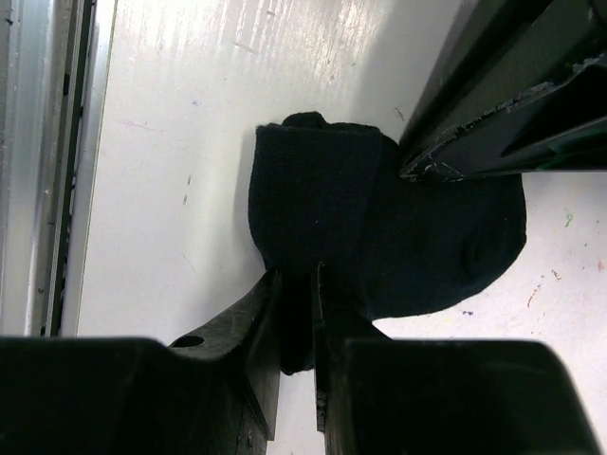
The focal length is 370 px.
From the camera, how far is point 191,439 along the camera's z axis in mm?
49

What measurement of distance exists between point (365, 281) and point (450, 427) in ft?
0.43

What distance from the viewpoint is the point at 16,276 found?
143 mm

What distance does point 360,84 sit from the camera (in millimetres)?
146

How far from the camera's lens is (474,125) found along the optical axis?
10.8 centimetres

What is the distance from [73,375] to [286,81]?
0.419 feet

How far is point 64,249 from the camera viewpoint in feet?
0.48

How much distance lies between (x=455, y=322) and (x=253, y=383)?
14.9cm

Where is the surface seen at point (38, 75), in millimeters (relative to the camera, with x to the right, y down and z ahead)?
(-91, -50, 123)

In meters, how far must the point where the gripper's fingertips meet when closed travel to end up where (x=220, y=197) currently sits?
0.04

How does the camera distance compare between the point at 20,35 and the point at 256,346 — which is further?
the point at 20,35

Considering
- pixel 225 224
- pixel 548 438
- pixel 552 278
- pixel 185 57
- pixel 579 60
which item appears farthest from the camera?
pixel 552 278

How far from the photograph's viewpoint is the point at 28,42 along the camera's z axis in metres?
0.12

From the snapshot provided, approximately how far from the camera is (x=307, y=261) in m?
0.14

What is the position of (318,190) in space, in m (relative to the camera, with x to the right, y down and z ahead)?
(0.003, -0.013, 0.137)

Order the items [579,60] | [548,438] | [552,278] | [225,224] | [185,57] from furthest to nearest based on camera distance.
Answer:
[552,278] → [225,224] → [185,57] → [579,60] → [548,438]

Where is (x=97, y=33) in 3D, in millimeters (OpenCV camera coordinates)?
(-72, -65, 124)

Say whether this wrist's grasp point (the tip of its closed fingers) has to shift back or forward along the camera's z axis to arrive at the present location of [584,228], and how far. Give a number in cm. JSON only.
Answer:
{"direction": "forward", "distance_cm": 4.0}

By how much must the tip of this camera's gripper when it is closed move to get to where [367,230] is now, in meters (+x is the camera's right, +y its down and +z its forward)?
(0.028, -0.016, 0.004)

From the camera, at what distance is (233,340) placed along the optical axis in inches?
2.96

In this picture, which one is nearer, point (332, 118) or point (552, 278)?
point (332, 118)

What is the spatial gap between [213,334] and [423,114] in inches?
4.46

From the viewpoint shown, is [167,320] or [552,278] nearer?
[167,320]

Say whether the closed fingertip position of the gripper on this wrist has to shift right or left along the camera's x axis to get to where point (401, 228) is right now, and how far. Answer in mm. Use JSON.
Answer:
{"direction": "right", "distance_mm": 44}

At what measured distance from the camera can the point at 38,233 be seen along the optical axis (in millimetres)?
140

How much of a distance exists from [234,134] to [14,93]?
7.3cm

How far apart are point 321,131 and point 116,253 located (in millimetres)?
95
